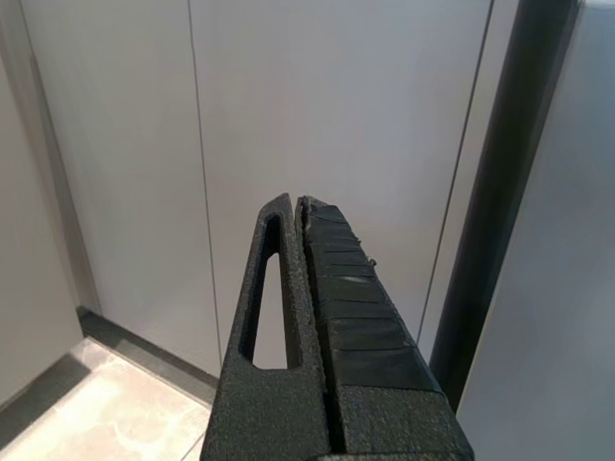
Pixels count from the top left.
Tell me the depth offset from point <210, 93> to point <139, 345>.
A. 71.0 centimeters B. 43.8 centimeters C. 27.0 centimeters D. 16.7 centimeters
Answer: B.
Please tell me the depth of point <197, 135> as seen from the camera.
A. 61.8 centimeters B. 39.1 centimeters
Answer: A.
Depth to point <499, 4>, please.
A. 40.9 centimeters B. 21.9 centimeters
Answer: A.
